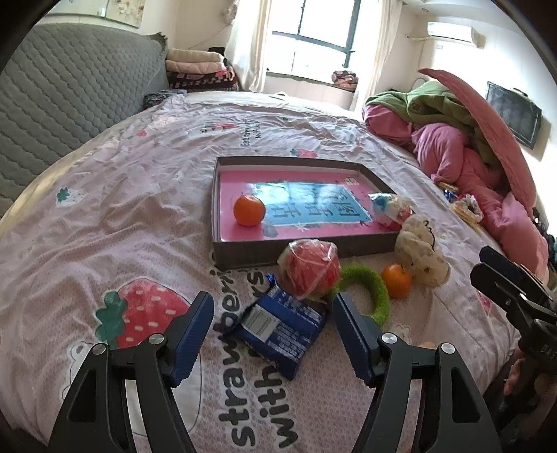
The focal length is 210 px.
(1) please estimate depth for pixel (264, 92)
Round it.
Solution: 231 centimetres
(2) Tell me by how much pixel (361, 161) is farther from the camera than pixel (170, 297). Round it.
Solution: 36 centimetres
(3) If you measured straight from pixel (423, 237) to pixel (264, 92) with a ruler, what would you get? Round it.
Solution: 285 centimetres
